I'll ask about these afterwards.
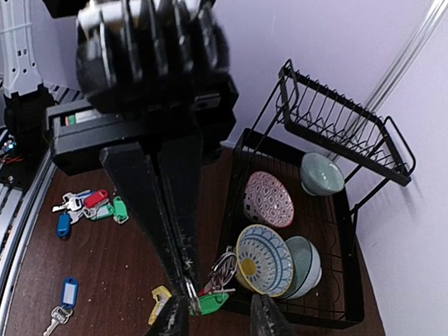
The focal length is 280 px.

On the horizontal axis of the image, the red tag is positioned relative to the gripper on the left.
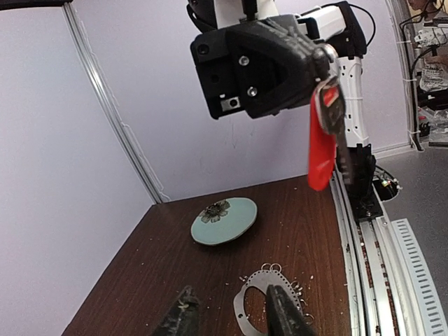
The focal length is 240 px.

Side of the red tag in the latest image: right.
